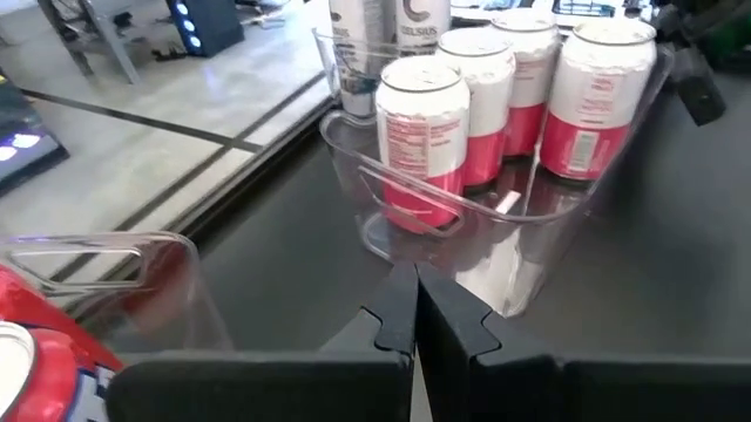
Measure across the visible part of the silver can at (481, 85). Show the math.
Physical span ≈ 11.3 cm
Endpoints: (469, 29), (499, 162)
Span in the image = √((499 − 469)² + (162 − 29)²) = 136 px
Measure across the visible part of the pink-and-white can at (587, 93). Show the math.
Physical span ≈ 6.7 cm
Endpoints: (555, 81), (635, 112)
Span in the image = √((635 − 555)² + (112 − 81)²) = 86 px
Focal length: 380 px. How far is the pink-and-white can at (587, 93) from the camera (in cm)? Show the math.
Depth = focal length × physical span / span in the image = 380 × 6.7 / 86 = 29.6 cm
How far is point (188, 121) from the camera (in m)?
2.234
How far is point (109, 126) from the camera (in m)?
2.286
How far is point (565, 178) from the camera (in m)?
0.346
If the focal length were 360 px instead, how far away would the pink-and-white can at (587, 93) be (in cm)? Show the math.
Depth = focal length × physical span / span in the image = 360 × 6.7 / 86 = 28.0 cm
